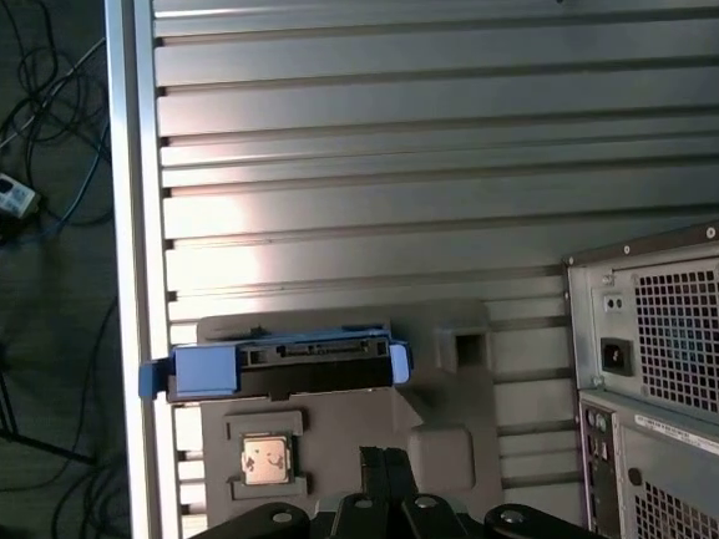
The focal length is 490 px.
### How far away does point (613, 81) sit from the point where this was shot? I need it in meters.
0.398

### Give me the range from the camera to the disk @ (283, 364). I need it in meters.
0.217

### Camera distance of point (77, 361)? I need it in meters.
1.163

